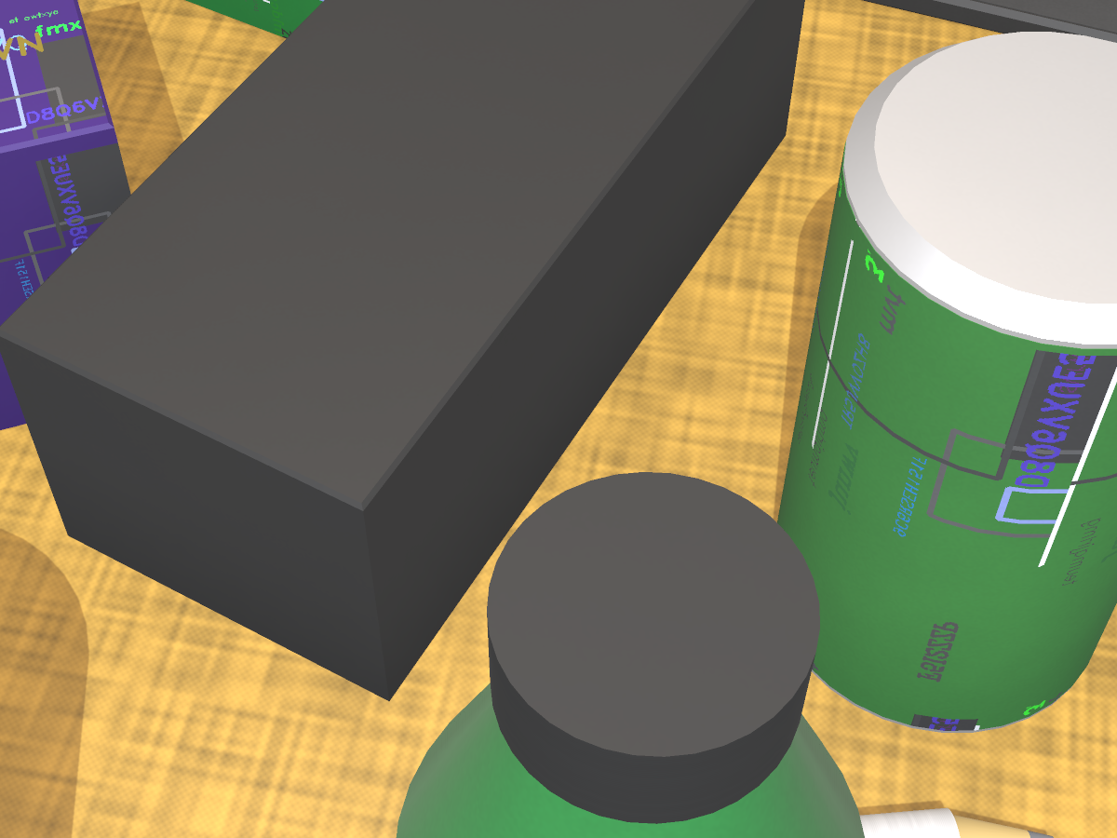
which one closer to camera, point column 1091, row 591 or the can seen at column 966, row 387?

can seen at column 966, row 387

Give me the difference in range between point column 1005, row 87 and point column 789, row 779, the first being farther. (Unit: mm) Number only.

101

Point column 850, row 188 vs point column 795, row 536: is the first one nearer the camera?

yes

